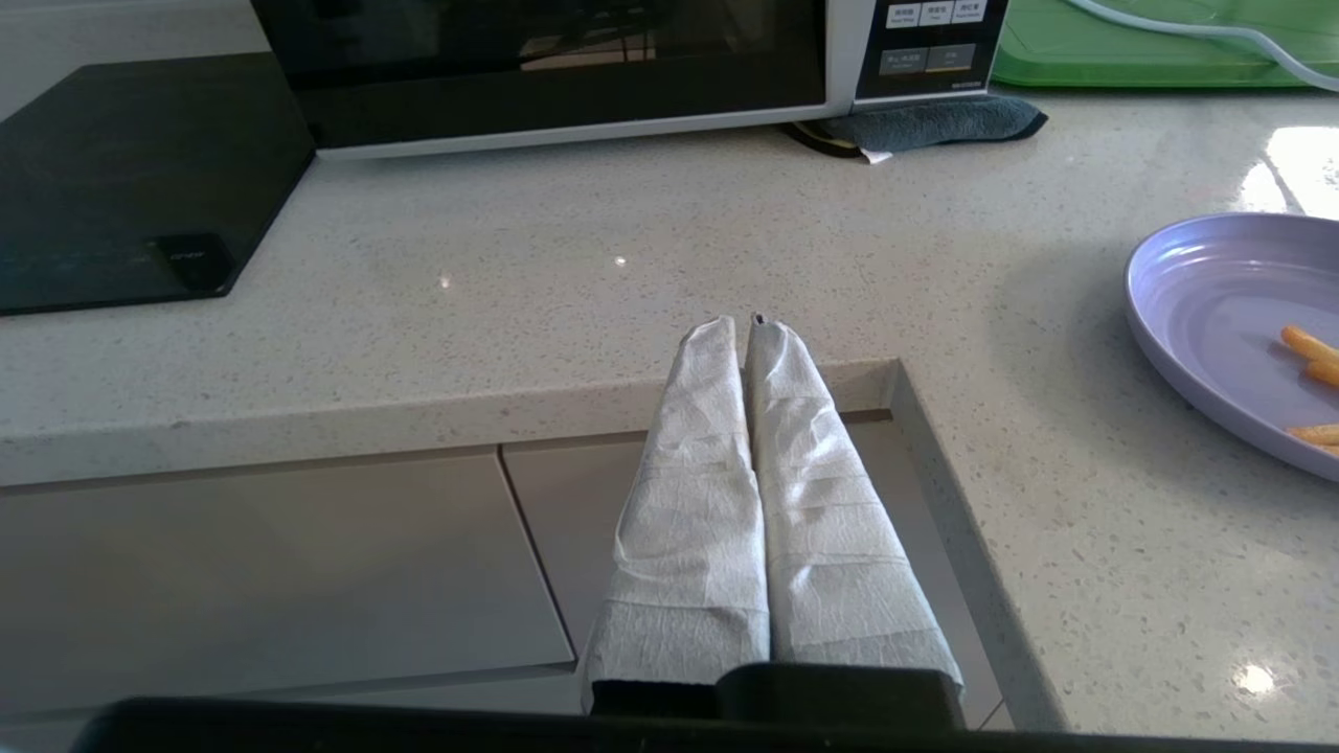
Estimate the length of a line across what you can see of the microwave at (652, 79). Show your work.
Physical size ≈ 48.3 cm
Endpoints: (287, 79), (988, 79)
Size in the image = 988 - 287 = 701 px
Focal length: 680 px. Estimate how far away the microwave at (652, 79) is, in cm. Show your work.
Distance from the camera = focal length * physical size / size in the image = 680 * 48.3 / 701 = 46.9 cm
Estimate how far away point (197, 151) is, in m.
0.563
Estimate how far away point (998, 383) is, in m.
0.330
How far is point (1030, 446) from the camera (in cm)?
30.5
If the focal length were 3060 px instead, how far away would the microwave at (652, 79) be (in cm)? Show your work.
Distance from the camera = focal length * physical size / size in the image = 3060 * 48.3 / 701 = 210.8 cm
